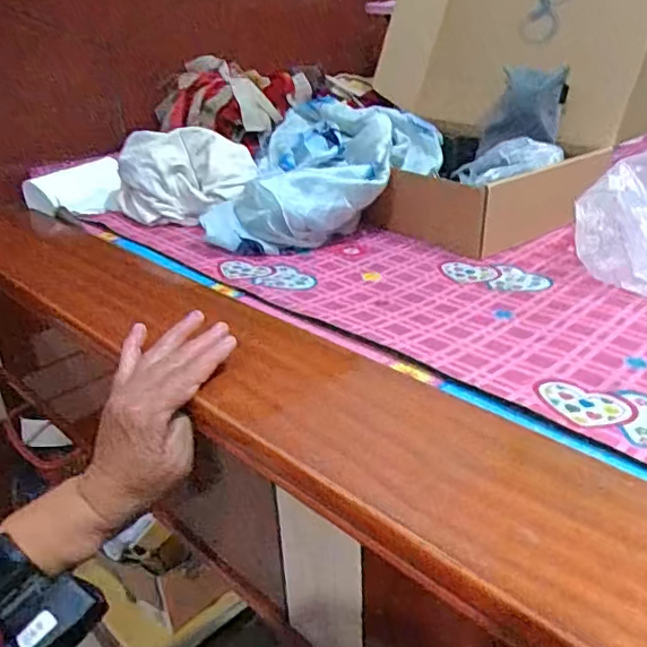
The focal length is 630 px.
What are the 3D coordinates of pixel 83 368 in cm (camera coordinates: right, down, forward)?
(-36.8, 6.8, 96.2)

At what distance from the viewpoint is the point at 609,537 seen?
31.7cm

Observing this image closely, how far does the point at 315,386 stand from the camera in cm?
44.8

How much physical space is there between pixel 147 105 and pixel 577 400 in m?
0.822

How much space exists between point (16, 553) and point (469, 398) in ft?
1.026

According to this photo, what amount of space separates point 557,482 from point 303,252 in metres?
0.428

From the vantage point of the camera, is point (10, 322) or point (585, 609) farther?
point (10, 322)

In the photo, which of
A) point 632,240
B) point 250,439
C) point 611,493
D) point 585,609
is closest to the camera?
point 585,609

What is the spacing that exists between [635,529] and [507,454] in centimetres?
7.9

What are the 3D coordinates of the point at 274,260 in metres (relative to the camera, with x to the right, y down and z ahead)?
(-0.053, -0.068, 0.682)

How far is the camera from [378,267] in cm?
67.0

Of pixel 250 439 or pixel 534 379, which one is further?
pixel 534 379

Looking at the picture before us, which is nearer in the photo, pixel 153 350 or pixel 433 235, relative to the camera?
pixel 153 350

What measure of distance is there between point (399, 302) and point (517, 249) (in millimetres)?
197

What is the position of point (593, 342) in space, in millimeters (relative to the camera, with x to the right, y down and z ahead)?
(224, 15, 521)

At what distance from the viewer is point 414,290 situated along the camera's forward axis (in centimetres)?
62.3

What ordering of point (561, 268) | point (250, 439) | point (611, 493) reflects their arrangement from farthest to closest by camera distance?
1. point (561, 268)
2. point (250, 439)
3. point (611, 493)

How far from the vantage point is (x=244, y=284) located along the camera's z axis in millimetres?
625

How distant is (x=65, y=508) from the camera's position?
421 mm

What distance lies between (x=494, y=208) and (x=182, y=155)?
388mm

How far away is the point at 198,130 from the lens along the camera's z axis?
77.1 centimetres

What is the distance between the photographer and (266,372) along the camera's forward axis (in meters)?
0.468

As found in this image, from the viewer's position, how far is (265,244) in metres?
0.702
